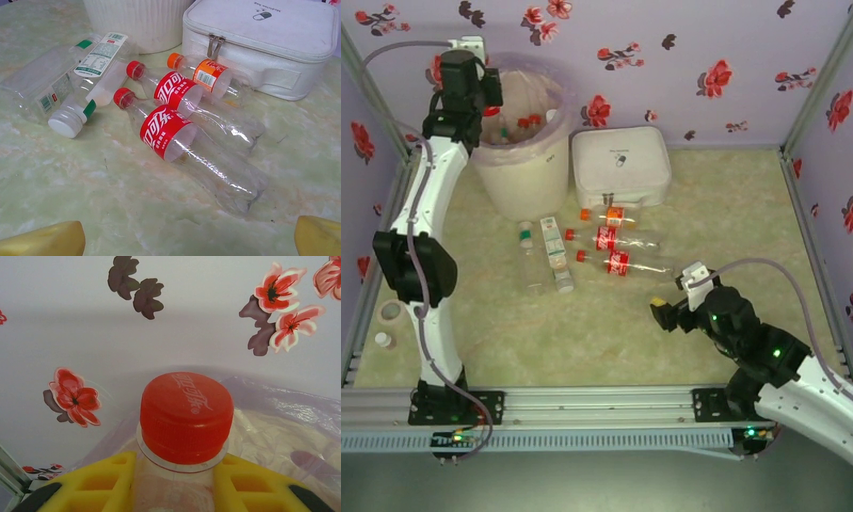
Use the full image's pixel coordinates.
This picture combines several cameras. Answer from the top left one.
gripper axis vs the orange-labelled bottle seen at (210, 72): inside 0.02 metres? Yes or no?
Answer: No.
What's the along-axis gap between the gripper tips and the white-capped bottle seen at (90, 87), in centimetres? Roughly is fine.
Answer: 26 centimetres.
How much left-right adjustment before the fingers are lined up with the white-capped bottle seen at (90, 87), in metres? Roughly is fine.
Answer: Left by 0.14 metres.
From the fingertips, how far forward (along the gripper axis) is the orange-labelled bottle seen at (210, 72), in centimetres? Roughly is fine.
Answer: 30 centimetres.
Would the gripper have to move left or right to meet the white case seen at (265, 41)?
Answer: Right.
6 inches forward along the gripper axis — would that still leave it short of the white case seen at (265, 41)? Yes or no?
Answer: Yes.
